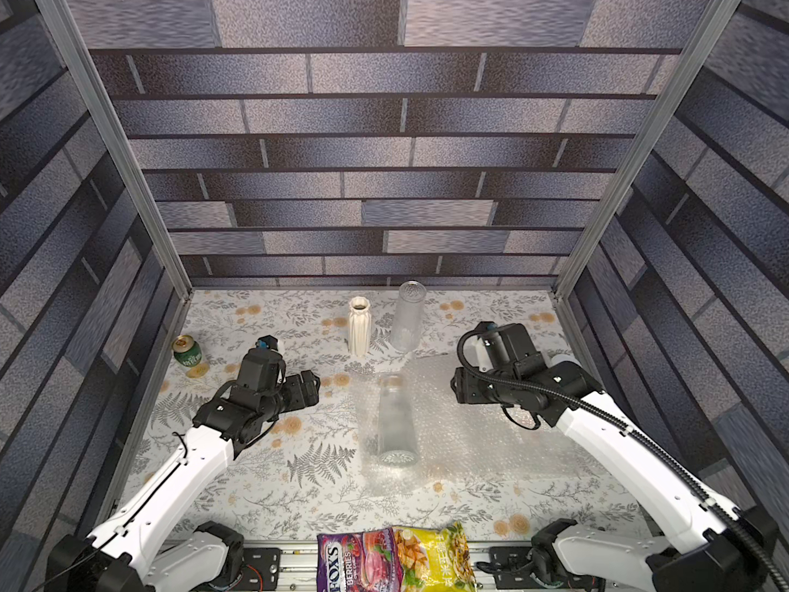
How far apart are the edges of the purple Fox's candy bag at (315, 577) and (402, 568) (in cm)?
16.5
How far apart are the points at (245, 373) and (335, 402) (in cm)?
41.1
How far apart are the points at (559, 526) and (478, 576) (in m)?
0.189
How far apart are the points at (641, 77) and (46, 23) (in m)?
1.160
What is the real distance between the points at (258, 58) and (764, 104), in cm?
89.7
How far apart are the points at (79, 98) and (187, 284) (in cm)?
56.3
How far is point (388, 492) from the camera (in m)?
0.845
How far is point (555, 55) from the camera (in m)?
0.796
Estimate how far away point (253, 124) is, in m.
0.889
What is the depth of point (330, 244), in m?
1.158
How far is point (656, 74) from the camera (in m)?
0.814
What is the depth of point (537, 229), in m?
1.125
